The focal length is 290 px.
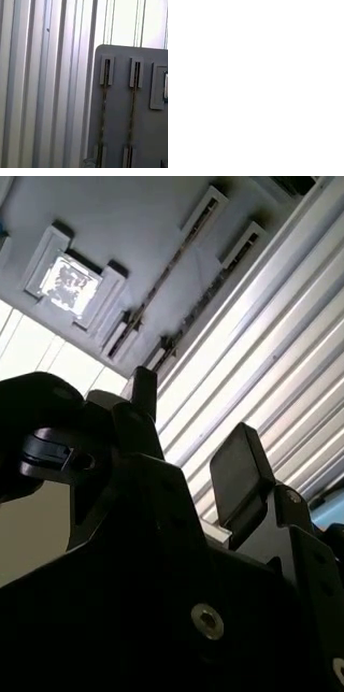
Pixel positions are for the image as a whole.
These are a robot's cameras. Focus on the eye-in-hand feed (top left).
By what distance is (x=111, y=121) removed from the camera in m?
0.363

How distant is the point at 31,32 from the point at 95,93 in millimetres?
113

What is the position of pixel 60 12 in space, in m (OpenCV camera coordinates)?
(-0.029, -0.092, 0.369)

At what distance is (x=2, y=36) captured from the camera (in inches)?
14.82

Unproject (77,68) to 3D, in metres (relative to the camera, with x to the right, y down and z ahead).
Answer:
(-0.007, -0.020, 0.370)

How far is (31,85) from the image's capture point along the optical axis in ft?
1.234

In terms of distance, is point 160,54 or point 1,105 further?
point 1,105

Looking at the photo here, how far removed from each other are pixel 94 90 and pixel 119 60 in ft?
0.158

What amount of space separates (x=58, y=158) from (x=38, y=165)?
0.027 metres

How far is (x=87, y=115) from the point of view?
37.3 cm

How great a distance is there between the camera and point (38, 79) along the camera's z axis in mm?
375

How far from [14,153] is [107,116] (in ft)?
0.426

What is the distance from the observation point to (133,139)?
362 mm

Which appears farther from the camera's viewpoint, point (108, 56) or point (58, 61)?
point (58, 61)

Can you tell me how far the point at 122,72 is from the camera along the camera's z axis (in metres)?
0.359

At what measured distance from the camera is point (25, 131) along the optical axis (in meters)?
0.380
